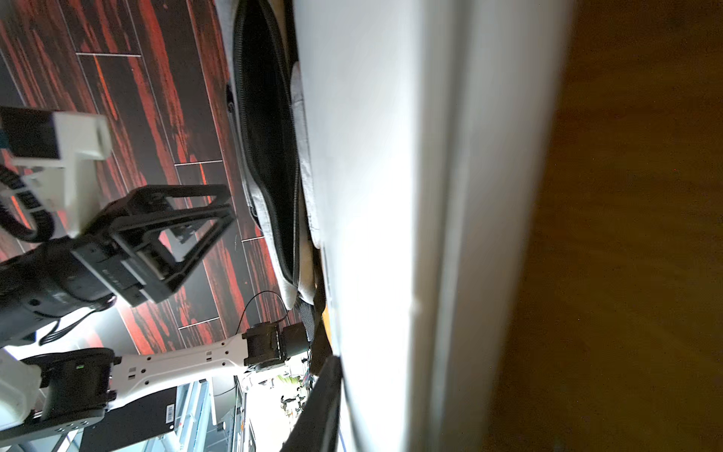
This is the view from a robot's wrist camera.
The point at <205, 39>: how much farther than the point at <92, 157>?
~41.6 cm
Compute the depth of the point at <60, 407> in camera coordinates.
~34.5 cm
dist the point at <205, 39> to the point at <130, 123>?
~27.0 cm
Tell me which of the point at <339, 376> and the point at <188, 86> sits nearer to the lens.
the point at <339, 376>
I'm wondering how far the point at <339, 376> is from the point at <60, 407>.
~51.0 cm
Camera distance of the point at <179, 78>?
~62.2 cm
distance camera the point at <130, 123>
~62.8 cm
